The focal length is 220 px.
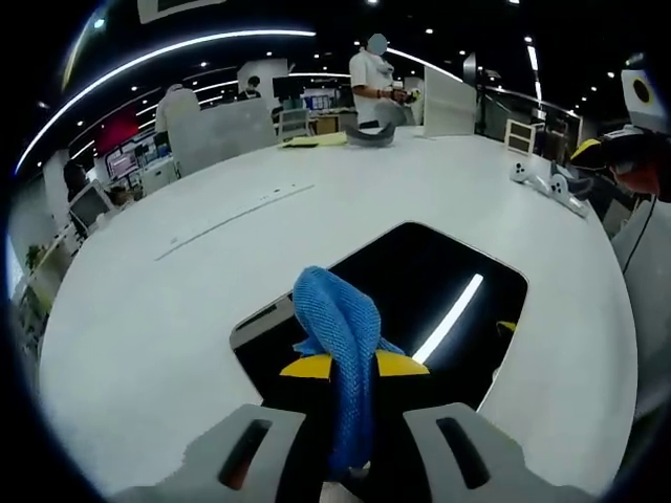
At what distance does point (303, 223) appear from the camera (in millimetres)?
271

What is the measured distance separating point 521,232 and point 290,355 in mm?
317

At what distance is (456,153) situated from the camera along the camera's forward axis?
2.014 ft

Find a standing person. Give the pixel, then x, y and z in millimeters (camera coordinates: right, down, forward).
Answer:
(374, 79), at (187, -1213, 1150)

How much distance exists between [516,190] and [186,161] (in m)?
1.086

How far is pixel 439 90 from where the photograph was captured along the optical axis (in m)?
0.780

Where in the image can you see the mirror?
[419, 288]

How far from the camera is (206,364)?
0.125m

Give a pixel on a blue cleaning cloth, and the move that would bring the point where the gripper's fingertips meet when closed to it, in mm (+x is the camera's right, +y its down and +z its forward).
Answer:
(341,341), offset (-1, -7, -17)

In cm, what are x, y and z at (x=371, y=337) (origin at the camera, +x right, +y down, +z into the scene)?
(1.3, 4.3, 11.1)

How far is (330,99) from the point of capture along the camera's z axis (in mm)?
4982

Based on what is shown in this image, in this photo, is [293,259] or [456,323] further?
[293,259]

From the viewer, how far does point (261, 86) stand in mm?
3913

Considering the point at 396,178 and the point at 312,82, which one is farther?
the point at 312,82

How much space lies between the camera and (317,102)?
4.887 m

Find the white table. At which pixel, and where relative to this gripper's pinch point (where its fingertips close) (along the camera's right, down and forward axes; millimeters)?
(189, 304), offset (-150, -4, 47)

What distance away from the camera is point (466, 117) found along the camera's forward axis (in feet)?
3.449

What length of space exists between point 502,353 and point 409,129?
133.3 cm

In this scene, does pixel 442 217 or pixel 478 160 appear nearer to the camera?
pixel 442 217

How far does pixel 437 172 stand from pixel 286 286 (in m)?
0.402

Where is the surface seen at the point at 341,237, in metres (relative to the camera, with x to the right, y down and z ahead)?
(-0.007, -0.021, 0.243)
